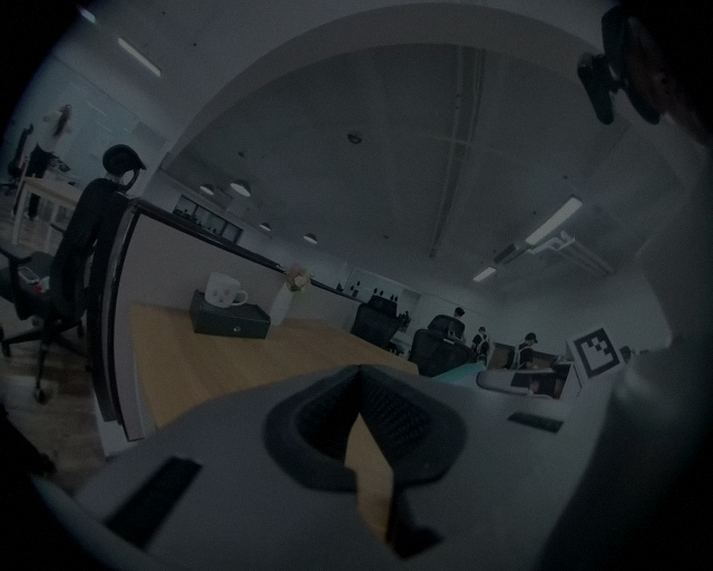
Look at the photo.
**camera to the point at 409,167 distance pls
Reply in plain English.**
2.56 m or so.

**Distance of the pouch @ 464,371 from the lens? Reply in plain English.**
Close to 0.20 m.

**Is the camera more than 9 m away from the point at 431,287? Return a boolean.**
false

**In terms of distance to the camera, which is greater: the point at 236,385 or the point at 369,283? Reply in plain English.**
The more distant is the point at 369,283.

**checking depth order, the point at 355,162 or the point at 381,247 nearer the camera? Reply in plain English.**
the point at 355,162

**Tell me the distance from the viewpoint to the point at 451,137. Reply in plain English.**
I'd say 1.59 m.

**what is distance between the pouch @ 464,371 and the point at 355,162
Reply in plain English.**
Somewhere around 3.65 m.

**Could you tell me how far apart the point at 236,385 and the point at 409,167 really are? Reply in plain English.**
roughly 3.43 m

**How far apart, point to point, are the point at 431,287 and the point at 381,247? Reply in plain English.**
Somewhere around 2.01 m.

